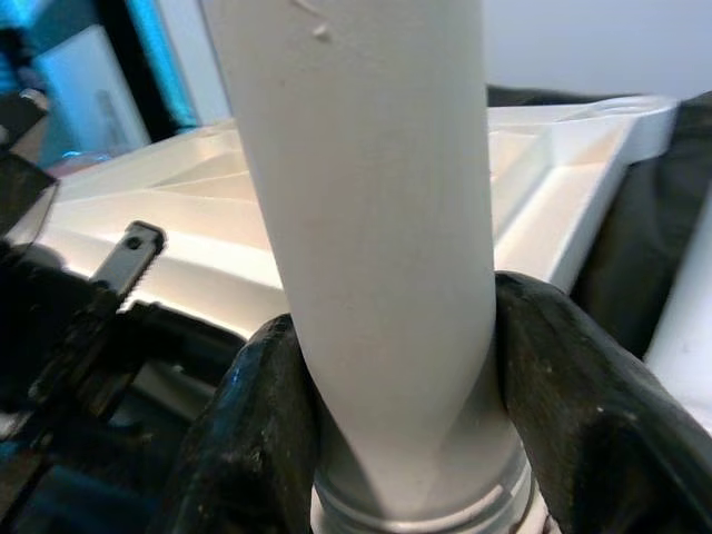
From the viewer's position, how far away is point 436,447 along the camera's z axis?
7.6 centimetres

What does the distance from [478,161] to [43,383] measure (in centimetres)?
13.0

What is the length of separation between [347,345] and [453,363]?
0.056 ft

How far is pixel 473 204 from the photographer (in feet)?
0.21

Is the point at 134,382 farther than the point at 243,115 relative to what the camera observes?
Yes

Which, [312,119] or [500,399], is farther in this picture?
[500,399]

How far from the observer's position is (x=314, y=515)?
8.8 centimetres

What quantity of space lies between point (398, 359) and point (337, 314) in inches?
0.46

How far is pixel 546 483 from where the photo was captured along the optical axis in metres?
0.07

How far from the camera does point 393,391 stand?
71mm

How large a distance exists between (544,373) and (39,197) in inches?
5.01

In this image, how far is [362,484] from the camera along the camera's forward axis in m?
0.08

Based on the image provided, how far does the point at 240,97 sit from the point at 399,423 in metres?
0.06

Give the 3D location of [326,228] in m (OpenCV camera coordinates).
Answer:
(-0.004, -0.005, 0.062)

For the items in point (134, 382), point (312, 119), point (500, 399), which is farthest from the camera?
point (134, 382)

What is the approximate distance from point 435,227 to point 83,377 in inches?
5.08

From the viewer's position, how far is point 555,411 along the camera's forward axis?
61 millimetres

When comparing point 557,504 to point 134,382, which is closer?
point 557,504

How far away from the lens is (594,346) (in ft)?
0.21

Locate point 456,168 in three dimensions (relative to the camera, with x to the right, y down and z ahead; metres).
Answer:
(0.014, -0.013, 0.062)

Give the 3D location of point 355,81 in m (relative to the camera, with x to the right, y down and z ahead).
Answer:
(0.000, -0.022, 0.055)

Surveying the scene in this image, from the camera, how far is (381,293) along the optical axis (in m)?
0.06

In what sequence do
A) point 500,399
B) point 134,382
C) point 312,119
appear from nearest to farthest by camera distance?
point 312,119 → point 500,399 → point 134,382
